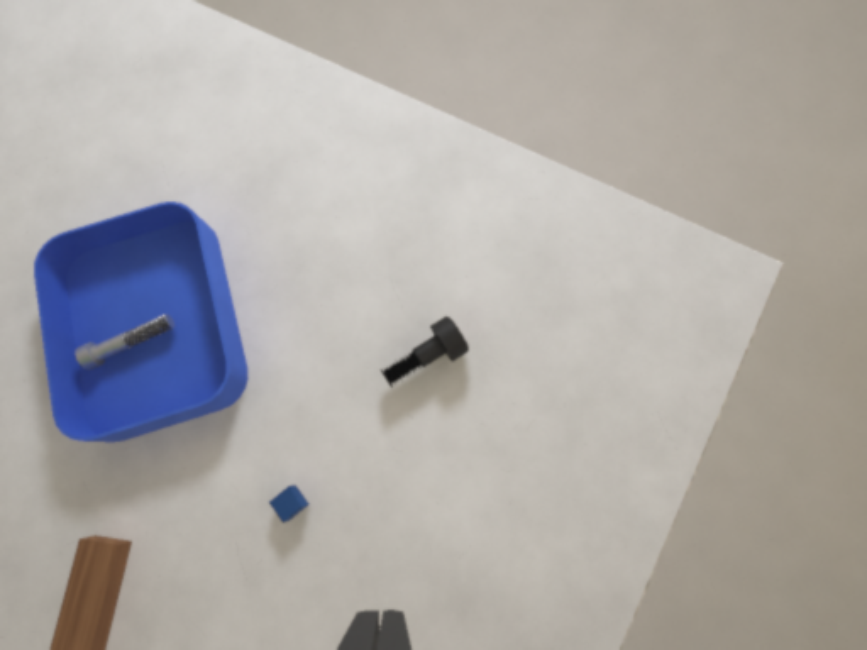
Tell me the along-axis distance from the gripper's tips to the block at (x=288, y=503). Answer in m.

0.222 m along the approach axis.

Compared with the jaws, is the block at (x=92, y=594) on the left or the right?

Left!

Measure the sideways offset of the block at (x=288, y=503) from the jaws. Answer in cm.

For the block at (x=288, y=503): 8.8 cm to the left.

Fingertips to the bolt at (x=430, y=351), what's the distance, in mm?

It measures 256 mm.

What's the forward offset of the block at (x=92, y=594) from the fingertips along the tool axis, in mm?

Looks like 202 mm.

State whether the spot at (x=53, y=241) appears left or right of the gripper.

Left, no doubt.

